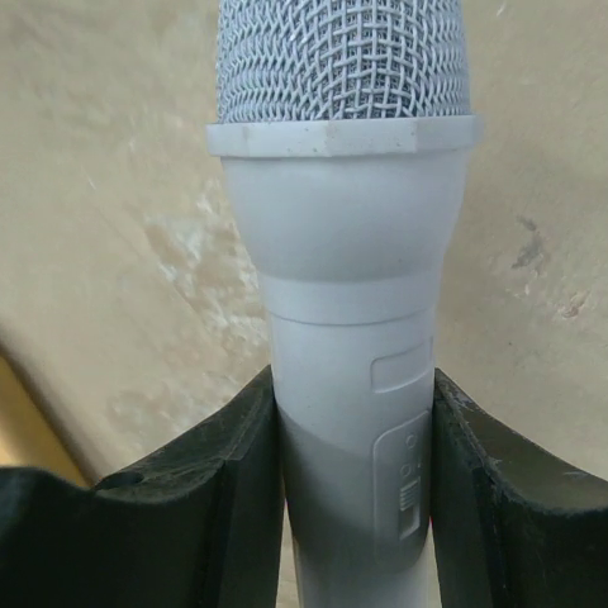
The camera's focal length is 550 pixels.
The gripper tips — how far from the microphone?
8.6 centimeters.

